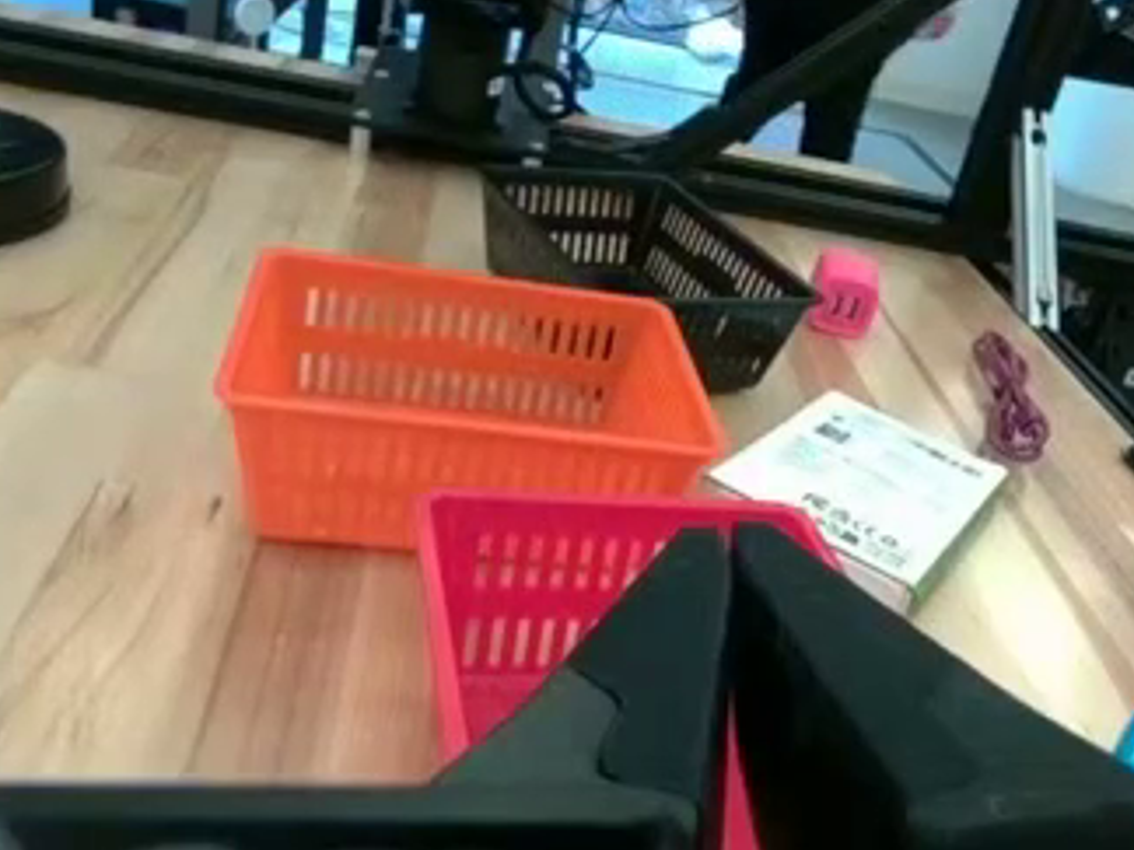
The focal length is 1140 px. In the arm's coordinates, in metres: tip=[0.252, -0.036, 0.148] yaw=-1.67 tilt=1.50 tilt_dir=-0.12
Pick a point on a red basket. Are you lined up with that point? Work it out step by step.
Red basket: pixel (537, 561)
Where the gripper would land, going straight down: below the image
Error right in the image: about -0.012 m
Error up in the image: about 0.176 m
Image right, in the arm's axes = (cos(yaw), sin(yaw)) = (cos(-1.67), sin(-1.67)) = (-0.099, -0.995)
Image up, in the arm's axes = (-sin(yaw), cos(yaw)) = (0.995, -0.099)
Move = error right * image right + error up * image up = -0.012 * (-0.099, -0.995) + 0.176 * (0.995, -0.099) = (0.176, -0.005) m
Goal = tip + move = (0.252, -0.036) + (0.176, -0.005) = (0.428, -0.041) m
Distance to move = sqrt(0.176^2 + (-0.005)^2) = 0.176 m
Lined up (within 0.02 m)? 0.176 >= 0.02, so no
